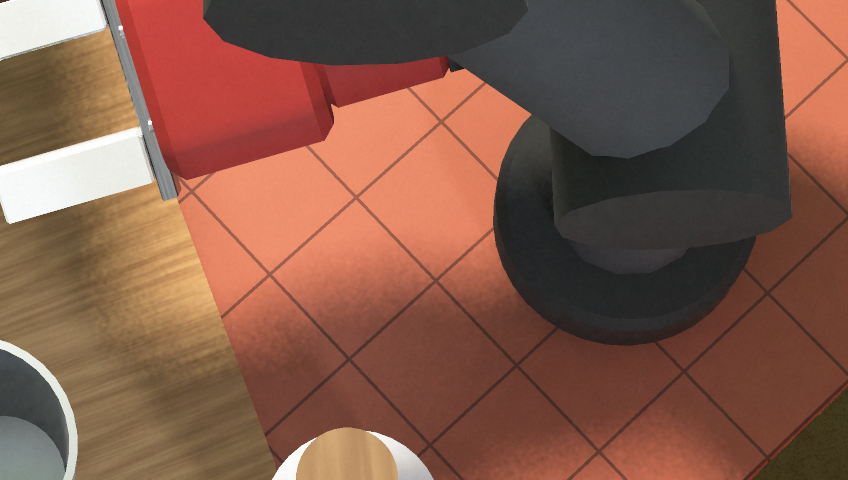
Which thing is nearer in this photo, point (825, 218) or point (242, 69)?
point (242, 69)

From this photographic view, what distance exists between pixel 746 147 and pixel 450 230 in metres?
0.218

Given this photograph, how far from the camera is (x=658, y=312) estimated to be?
905mm

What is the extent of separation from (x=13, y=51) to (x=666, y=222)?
0.233 m

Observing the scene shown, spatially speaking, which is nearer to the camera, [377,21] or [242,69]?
[377,21]

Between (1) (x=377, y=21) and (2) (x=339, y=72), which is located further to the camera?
(2) (x=339, y=72)

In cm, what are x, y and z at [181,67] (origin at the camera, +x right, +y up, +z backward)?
(-8.3, 5.9, -80.5)

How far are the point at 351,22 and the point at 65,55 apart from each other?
16.02 inches

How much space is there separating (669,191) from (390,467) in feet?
0.427

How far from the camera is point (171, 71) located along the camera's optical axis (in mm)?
805

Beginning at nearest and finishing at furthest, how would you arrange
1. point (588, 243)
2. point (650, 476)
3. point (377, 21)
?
point (377, 21) → point (588, 243) → point (650, 476)

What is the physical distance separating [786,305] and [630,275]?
2.93 inches

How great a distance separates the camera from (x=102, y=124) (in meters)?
0.956

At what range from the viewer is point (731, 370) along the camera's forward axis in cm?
93.5

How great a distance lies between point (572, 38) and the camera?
654 millimetres

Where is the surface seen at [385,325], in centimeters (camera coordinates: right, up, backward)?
(-1.5, -3.4, -93.8)

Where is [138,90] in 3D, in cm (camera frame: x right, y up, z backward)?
(-10.0, 5.2, -82.5)

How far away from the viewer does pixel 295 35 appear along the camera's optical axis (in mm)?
585

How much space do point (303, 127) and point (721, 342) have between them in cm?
21.8

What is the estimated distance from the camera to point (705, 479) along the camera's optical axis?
36.39 inches

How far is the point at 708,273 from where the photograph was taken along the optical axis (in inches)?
35.77

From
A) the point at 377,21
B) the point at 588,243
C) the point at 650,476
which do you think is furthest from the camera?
the point at 650,476

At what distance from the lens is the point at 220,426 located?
926 mm
